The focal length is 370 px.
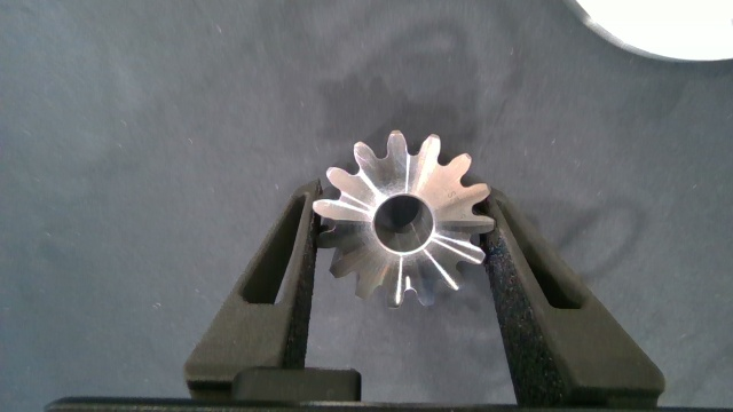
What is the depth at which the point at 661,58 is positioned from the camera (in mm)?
139

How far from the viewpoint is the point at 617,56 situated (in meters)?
0.14

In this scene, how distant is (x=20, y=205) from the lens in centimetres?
16.2

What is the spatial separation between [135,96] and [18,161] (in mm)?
61

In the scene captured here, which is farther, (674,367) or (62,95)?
(674,367)

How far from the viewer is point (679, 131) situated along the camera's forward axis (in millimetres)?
147

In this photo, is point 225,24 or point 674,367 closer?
point 225,24

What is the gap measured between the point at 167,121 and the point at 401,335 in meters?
0.14

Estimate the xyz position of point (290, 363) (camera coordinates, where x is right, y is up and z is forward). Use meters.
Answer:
(-0.015, -0.030, 0.071)

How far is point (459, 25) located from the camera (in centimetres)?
13.9

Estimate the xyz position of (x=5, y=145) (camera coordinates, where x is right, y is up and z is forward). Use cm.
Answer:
(-15.2, 2.5, 15.5)

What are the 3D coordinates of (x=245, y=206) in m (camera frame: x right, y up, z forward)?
(-0.052, 0.000, 0.160)

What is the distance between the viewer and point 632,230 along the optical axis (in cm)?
15.9

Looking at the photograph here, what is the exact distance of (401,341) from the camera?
178 mm

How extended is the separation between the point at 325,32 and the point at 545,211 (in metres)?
0.12

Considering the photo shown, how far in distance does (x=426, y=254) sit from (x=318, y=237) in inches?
1.25

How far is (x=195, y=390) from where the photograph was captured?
2.53 inches

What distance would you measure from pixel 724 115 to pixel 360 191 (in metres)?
0.15

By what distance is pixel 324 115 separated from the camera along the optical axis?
0.488 ft

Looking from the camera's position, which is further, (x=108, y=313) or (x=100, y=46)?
(x=108, y=313)
